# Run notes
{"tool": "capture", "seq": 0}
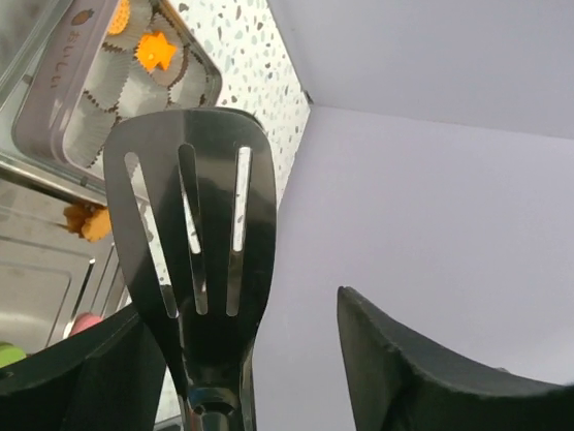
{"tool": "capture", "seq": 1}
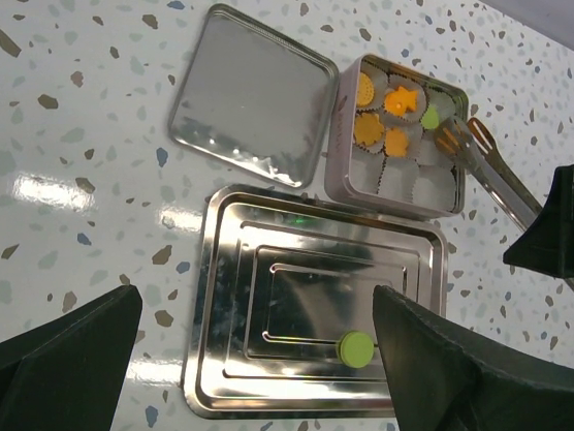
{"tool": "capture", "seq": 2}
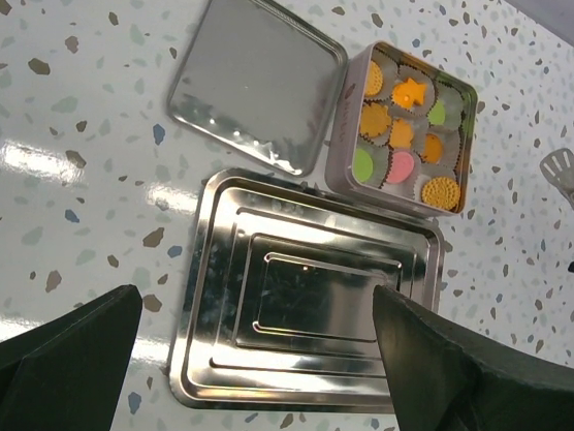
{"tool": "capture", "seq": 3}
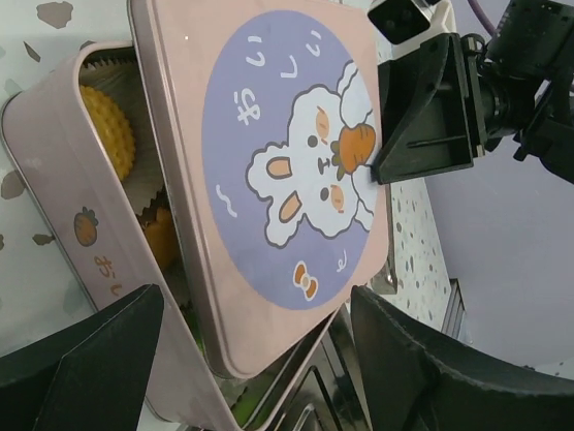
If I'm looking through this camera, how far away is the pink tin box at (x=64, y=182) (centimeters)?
15.4 centimetres
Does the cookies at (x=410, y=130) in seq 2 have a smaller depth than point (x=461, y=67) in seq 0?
yes
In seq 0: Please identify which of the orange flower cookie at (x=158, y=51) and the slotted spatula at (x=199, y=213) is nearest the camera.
the slotted spatula
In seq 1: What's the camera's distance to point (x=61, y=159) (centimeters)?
40.1 centimetres
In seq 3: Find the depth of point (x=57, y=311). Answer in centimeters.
16.9 centimetres
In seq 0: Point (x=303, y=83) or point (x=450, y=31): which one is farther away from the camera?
point (x=303, y=83)
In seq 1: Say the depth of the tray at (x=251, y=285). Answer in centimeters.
46.2 centimetres
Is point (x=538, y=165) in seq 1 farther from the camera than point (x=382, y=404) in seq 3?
yes
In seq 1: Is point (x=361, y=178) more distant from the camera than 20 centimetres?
yes
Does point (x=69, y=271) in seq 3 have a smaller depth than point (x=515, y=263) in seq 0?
yes
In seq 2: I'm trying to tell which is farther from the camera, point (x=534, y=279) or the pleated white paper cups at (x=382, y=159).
point (x=534, y=279)
